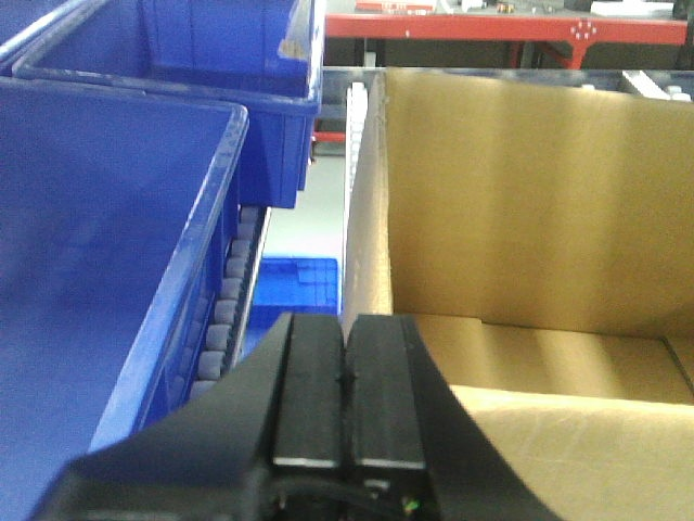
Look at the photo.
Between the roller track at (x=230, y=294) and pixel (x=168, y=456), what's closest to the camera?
Pixel (x=168, y=456).
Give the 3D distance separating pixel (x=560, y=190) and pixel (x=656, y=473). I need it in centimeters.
About 28.4cm.
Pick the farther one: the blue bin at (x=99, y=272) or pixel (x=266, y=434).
The blue bin at (x=99, y=272).
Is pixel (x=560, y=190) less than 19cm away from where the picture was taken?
No.
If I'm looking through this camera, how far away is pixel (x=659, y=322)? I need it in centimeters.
About 50.8cm.
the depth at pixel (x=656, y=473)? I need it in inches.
About 7.7in.
